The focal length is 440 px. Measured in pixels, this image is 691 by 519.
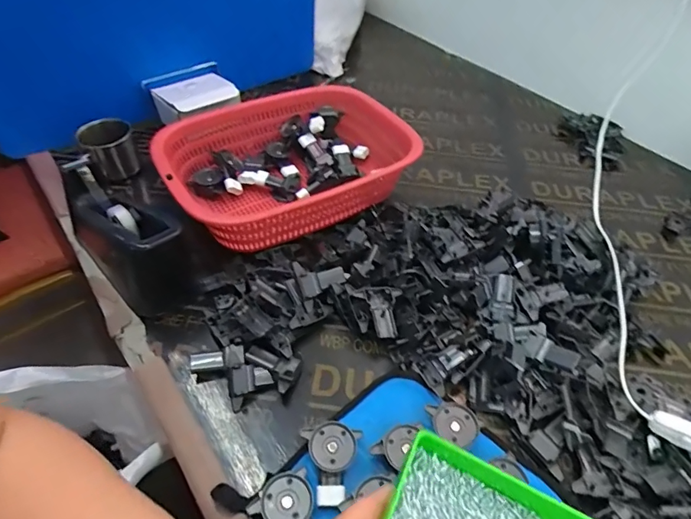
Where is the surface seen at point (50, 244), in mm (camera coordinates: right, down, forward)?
(-676, -34, 1005)

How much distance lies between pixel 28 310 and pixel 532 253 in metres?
1.04

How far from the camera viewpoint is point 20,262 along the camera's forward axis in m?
0.95

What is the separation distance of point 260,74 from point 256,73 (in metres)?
0.02

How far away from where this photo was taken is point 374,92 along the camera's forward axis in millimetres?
937

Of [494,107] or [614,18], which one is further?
[614,18]

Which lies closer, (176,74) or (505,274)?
(505,274)

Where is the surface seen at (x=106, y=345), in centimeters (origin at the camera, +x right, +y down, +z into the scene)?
(-60.7, 21.8, 111.2)

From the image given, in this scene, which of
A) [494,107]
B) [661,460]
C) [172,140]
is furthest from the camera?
[494,107]

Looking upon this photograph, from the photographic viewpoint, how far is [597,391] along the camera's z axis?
1.491ft

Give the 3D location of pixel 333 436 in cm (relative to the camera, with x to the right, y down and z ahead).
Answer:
(-1.1, 16.4, 40.6)

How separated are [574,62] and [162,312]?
121.7 cm

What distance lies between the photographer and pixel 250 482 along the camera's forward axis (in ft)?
1.31

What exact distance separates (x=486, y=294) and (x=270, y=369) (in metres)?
0.27

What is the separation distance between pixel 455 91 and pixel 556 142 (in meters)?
0.25

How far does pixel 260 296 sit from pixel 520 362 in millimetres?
288

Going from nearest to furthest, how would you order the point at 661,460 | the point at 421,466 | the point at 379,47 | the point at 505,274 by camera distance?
the point at 421,466
the point at 661,460
the point at 505,274
the point at 379,47

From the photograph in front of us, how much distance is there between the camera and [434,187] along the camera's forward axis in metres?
0.71

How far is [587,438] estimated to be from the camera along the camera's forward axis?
419 mm

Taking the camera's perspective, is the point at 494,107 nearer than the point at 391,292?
No

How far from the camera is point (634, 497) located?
15.47 inches

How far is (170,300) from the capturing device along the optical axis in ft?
1.78

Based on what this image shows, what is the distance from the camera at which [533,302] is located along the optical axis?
0.52 metres
